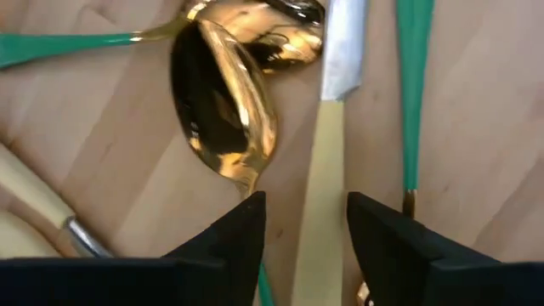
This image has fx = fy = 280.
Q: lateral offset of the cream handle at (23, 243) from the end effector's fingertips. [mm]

Left: 141mm.

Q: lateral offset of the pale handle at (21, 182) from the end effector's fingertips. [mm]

Left: 148mm.

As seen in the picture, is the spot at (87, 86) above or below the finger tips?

Above.

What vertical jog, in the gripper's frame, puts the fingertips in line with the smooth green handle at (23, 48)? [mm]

Up: 60mm.

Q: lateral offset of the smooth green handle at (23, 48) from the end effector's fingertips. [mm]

Left: 152mm.

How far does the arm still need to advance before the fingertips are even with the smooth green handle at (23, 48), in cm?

6.9cm.

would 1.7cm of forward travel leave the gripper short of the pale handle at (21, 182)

Yep.

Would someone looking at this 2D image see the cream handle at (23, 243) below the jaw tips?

Yep.

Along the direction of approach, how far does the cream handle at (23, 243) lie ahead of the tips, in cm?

2.0cm.

